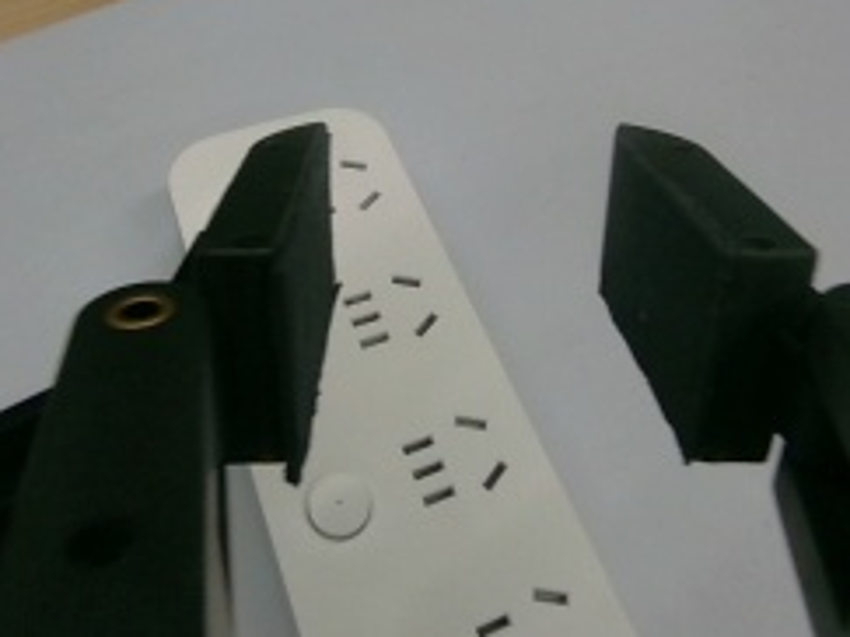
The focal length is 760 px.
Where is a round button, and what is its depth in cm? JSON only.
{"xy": [341, 498], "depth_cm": 17.1}
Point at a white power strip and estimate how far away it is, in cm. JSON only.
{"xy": [431, 544], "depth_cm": 16.9}
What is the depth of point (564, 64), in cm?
30.5
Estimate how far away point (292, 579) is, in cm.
16.3
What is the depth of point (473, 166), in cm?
27.2
